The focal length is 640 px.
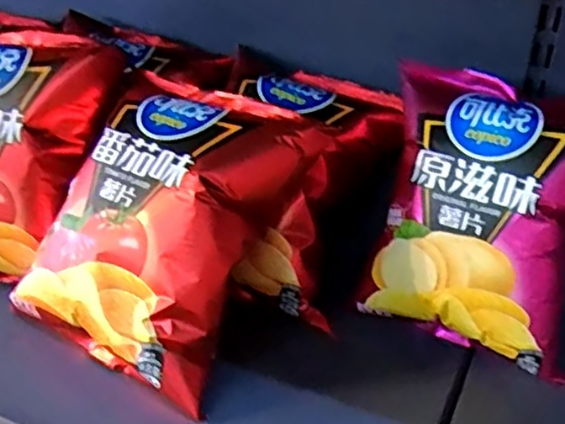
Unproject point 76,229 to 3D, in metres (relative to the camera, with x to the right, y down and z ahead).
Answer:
(-0.124, 0.010, 0.390)

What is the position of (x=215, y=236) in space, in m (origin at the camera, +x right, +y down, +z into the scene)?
(-0.037, 0.014, 0.359)

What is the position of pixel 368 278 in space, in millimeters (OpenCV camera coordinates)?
(60, 46, 441)

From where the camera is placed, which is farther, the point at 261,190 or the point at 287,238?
the point at 287,238

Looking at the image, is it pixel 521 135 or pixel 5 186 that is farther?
pixel 5 186

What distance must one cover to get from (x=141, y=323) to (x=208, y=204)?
7.5 cm

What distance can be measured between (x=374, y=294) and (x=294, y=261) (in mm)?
60

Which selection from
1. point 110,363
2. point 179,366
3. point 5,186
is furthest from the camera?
point 5,186

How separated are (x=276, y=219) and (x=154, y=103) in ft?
0.35

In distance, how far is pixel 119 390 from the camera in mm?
376

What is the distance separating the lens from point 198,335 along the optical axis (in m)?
0.36

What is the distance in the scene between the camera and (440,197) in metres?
0.39

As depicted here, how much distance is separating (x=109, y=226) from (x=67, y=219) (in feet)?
0.13

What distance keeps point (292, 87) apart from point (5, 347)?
0.26 meters

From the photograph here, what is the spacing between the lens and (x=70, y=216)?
1.301 feet

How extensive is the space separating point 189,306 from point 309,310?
107 mm

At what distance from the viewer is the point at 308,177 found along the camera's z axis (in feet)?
1.39

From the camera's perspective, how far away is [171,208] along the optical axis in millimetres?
358

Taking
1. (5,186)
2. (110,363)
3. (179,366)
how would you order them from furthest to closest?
(5,186)
(110,363)
(179,366)

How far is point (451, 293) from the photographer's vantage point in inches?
15.57

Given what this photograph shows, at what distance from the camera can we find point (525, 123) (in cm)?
38.0

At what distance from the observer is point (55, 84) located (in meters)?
0.43
